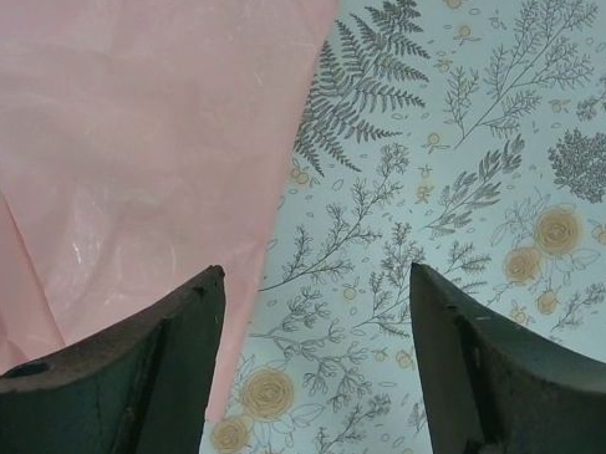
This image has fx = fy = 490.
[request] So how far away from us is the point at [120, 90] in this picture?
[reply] 34.0 cm
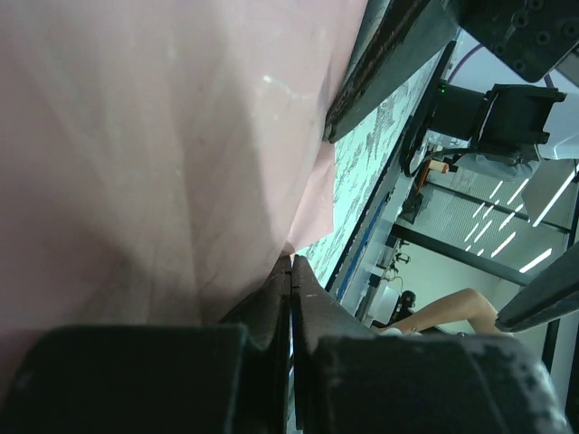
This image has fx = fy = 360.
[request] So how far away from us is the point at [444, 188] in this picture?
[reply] 402.1 cm
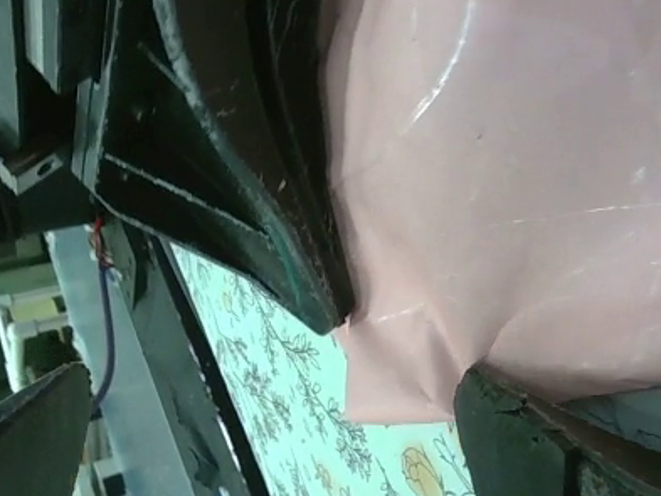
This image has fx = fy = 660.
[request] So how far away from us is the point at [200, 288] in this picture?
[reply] 33.4 cm
